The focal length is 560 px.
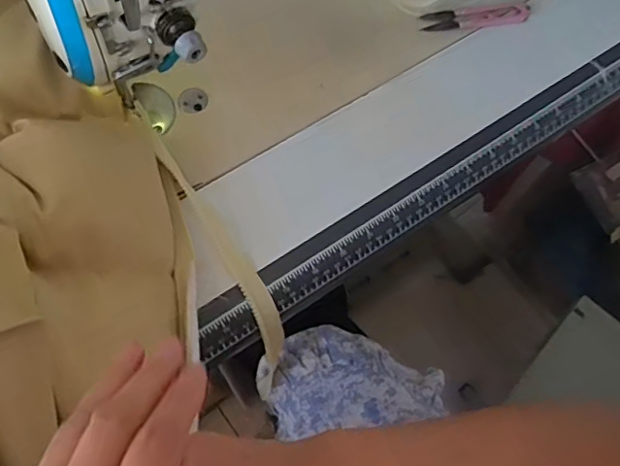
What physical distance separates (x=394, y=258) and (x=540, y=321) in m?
0.300

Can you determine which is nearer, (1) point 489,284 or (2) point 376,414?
(2) point 376,414

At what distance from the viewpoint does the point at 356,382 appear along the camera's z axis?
533 mm

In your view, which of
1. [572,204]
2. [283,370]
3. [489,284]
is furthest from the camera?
[489,284]

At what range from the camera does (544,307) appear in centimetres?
111.2

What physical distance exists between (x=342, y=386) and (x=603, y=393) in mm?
350

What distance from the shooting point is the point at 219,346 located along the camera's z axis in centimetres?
39.6

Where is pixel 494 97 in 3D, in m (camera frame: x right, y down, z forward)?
(0.184, -0.136, 0.568)

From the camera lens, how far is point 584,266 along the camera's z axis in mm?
1014

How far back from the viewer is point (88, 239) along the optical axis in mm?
341

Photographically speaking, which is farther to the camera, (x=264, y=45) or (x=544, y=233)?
(x=544, y=233)

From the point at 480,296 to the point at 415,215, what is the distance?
0.769 metres

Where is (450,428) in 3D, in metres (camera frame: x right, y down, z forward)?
(0.080, 0.111, 0.334)

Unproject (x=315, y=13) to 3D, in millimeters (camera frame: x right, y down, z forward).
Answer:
(5, -204, 510)

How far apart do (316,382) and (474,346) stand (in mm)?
717

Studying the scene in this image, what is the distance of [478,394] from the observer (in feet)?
3.579

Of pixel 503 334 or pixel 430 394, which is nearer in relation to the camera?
pixel 430 394

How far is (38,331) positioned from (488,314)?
0.988 metres

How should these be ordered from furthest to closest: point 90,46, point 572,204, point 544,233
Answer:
point 544,233, point 572,204, point 90,46

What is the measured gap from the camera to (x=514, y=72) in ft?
1.808

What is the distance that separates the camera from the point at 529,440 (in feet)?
1.112

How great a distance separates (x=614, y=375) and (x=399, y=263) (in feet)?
1.793

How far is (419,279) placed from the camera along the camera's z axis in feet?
3.926
